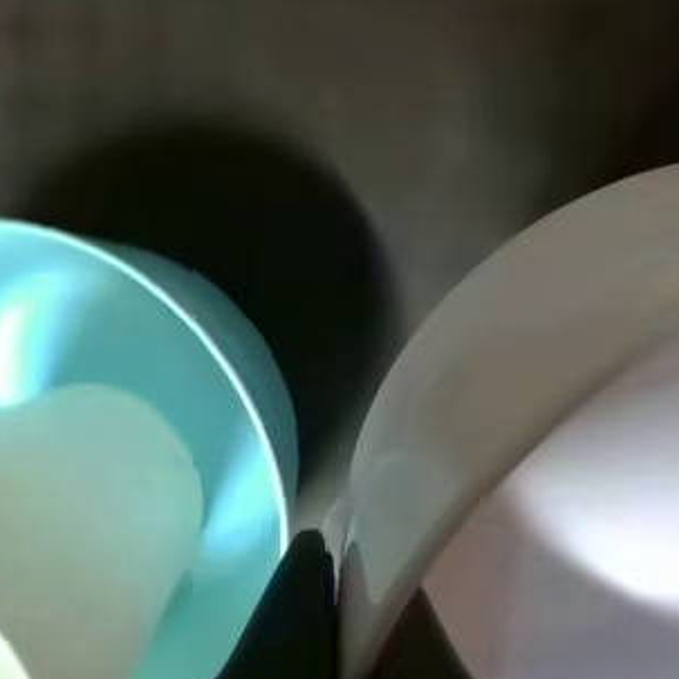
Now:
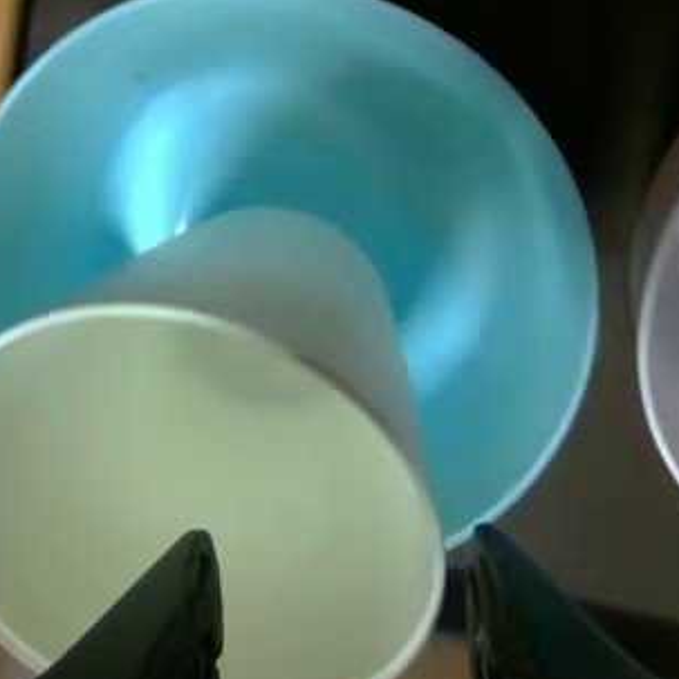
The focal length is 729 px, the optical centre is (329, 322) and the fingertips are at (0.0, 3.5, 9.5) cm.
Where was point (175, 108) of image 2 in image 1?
[13, 302]
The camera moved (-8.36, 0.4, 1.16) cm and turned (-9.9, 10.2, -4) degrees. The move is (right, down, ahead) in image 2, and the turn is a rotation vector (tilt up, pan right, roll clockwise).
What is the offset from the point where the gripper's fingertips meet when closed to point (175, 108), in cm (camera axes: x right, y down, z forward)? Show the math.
Match in image 1: (13, 302)
Lens distortion: small
With the camera's turn undone = (13, 302) rotated by (9.9, -10.2, 4) degrees = (-159, 135)
Disparity in x = -159 − 175 = -334 px
Pixels from centre = -159 − 329 = -488 px
Depth = (focal length × move right − pixels from centre × move ahead) ÷ disparity = (729 × (-8.36) − (-488) × 1.16) ÷ (-334) = (-6094.44 − (-566.08)) ÷ (-334) = -5528.36 ÷ (-334) = 16.6 cm
Right of the camera = (x − centre x) × depth ÷ focal length = (175 − 329) × 16.6 ÷ 729 = -3.5 cm
Down from the camera = (y − centre y) × depth ÷ focal length = (108 − 322) × 16.6 ÷ 729 = -4.9 cm
Offset = (right, down, depth) − fingertips = (-3.5, -4.9, 16.6) − (0.0, 3.5, 9.5) = (-3.5, -8.4, 7.1) cm
If I closed now, would that point be between the fingertips? no
